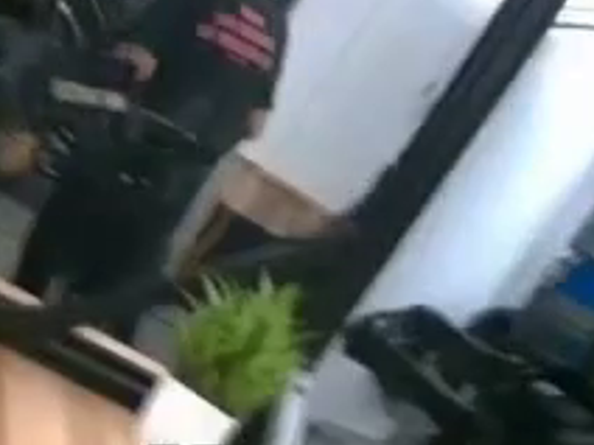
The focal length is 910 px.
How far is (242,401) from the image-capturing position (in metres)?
0.689

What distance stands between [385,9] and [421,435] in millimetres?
4528

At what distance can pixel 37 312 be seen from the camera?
0.740 m

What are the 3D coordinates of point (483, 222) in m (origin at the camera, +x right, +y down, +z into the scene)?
(0.963, 0.017, 5.195)

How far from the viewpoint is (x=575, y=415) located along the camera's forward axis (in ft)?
2.900

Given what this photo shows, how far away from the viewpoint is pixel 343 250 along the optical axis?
80.5 centimetres

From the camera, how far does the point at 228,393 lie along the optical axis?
685 mm

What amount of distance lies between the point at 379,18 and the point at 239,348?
477.4 centimetres

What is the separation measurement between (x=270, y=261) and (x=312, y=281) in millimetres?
42

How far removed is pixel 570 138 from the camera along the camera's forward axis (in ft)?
17.052

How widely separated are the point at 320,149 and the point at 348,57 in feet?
1.739

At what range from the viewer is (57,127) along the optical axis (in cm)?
58.5

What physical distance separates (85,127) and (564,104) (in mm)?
4831

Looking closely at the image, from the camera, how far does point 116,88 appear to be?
1.942ft

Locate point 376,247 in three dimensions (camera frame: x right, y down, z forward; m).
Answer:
(0.064, 0.023, 0.809)

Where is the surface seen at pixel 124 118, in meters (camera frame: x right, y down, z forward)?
(-0.113, -0.067, 0.591)

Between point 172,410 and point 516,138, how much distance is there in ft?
15.318

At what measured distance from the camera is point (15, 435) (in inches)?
23.16
